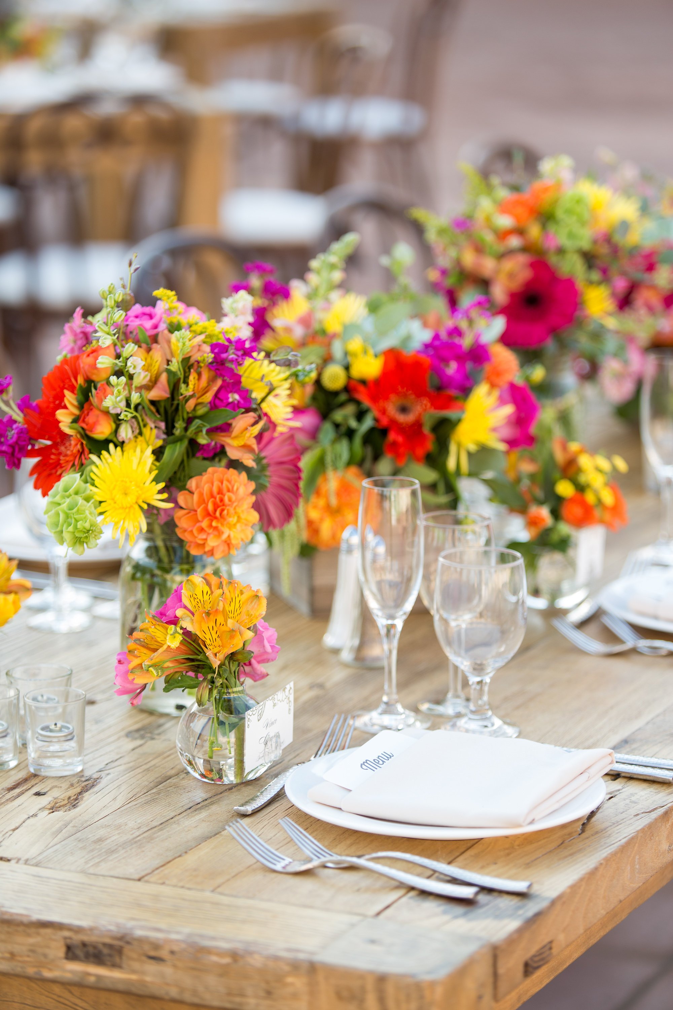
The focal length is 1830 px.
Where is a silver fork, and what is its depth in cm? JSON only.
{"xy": [406, 857], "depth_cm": 141.3}
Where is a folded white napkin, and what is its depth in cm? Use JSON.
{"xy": [465, 782], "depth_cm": 148.0}
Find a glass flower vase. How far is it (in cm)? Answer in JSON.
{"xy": [153, 591], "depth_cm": 171.1}
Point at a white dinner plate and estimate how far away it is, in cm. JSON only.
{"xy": [403, 829], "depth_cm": 144.4}
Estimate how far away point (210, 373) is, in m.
1.582
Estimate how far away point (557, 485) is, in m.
2.034
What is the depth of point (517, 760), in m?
1.502
